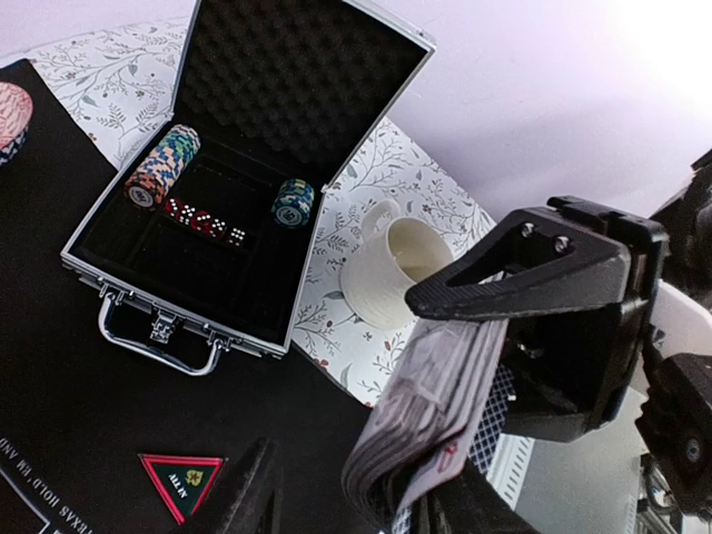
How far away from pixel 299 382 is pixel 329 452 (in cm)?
6.8

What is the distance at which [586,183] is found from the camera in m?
0.61

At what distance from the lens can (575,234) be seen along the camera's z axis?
0.12m

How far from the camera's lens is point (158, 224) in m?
0.32

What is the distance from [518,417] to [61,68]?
595 mm

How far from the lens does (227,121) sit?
38.2 cm

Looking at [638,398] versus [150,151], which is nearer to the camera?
[150,151]

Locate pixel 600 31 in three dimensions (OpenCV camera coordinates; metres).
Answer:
(0.408, -0.380, 0.452)

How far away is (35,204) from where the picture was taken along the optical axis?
266 millimetres

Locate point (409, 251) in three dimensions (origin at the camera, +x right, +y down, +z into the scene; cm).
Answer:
(6.4, -1.2, 41.8)

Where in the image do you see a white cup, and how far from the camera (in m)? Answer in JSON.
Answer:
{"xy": [389, 261], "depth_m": 0.347}

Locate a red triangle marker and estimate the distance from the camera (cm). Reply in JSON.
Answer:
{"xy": [180, 484], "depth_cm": 22.7}

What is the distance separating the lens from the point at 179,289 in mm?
301

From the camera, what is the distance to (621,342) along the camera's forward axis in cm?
12.1

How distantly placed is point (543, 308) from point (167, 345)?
0.27 m

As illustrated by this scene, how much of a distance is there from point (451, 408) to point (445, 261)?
325 mm

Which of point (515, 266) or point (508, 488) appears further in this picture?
point (508, 488)

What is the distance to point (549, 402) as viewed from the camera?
0.455 feet

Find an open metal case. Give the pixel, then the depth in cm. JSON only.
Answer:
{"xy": [146, 335], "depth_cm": 27.2}

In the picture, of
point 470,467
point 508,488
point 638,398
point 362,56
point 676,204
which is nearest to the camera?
point 470,467
